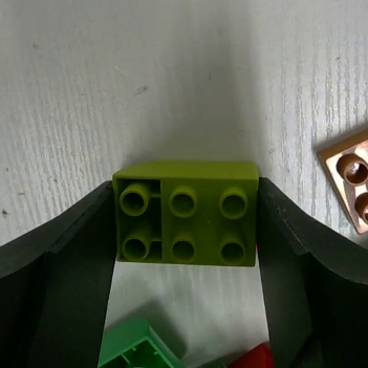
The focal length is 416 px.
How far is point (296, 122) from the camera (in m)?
0.146
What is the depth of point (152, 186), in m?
0.136
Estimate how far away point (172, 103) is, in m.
0.147
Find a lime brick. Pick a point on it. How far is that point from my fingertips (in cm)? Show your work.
Where the fingertips would meet: pixel (187, 189), depth ~ 14.9 cm
Lime brick: pixel (186, 212), depth ~ 13.1 cm
Ahead = object depth - fingertip depth = 13.1 - 14.9 = -1.8 cm
Right of the fingertips ~ 0.0 cm
Down from the fingertips ~ 0.5 cm
Distance = sqrt(ahead**2 + right**2 + down**2) = sqrt((-1.8)**2 + 0.0**2 + 0.5**2) = 1.9 cm
